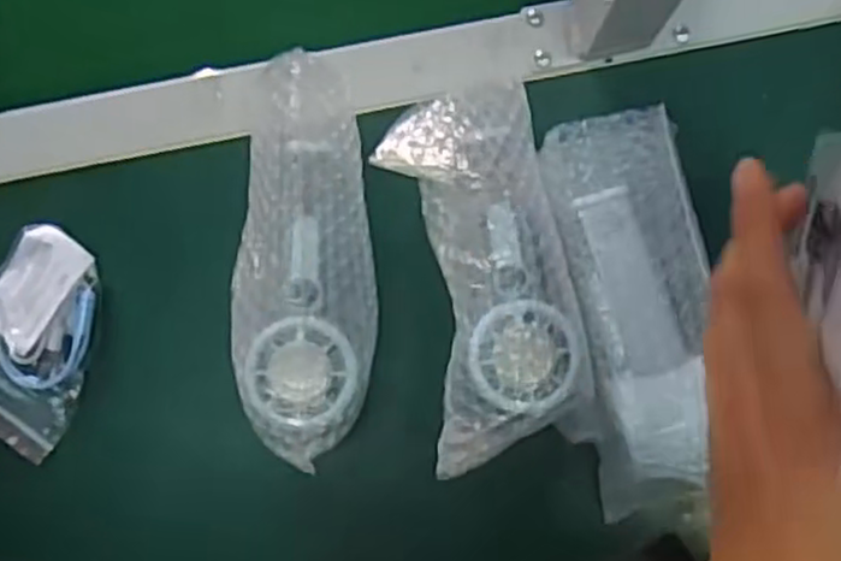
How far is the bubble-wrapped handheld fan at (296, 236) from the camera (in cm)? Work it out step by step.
Edge pixels: (304, 51), (304, 472)
Physical span ≈ 22.5 cm
Span in the image = 472 - 51 = 421 px
Focal length ≈ 880 px
Depth = focal length * physical span / span in the image = 880 * 22.5 / 421 = 47.0 cm
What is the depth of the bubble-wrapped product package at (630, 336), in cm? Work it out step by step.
Edge pixels: (614, 112), (643, 507)
Physical span ≈ 21.4 cm
Span in the image = sqrt((643 - 614)^2 + (507 - 112)^2) = 396 px
Depth = focal length * physical span / span in the image = 880 * 21.4 / 396 = 47.6 cm
